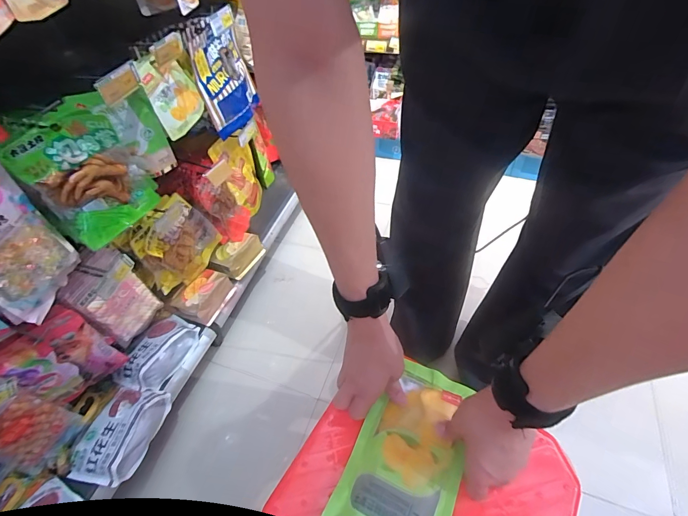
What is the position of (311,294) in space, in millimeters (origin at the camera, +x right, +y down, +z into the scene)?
(-110, 124, 1212)

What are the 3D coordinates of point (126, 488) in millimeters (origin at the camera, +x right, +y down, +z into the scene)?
(-503, 532, 821)

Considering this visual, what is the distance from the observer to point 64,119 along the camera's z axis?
638 millimetres

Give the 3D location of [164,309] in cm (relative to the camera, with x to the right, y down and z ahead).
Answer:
(-52.4, 15.1, 103.7)

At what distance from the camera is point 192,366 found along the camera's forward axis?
957 millimetres

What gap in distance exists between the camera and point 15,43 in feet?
2.288

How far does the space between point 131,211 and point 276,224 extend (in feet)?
1.827

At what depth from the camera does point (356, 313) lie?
0.345 metres

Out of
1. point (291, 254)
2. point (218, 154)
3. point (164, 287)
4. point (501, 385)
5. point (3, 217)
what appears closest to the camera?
point (501, 385)

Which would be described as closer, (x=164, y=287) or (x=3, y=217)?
(x=3, y=217)

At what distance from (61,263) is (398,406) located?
674 millimetres

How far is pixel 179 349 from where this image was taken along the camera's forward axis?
92.3cm

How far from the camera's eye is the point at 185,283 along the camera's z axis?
1.020 metres

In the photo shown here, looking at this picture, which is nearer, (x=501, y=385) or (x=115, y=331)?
(x=501, y=385)

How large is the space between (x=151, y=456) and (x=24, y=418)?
1.051 feet

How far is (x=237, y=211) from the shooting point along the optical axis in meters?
1.136

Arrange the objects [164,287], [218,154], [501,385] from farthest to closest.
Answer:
[218,154] > [164,287] > [501,385]

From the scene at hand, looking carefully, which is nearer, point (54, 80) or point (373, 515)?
point (373, 515)

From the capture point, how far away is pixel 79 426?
81.7 cm

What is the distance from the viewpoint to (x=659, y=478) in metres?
0.811

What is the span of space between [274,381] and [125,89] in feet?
2.590

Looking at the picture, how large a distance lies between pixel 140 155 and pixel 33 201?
0.675ft

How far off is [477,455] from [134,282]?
0.827 m
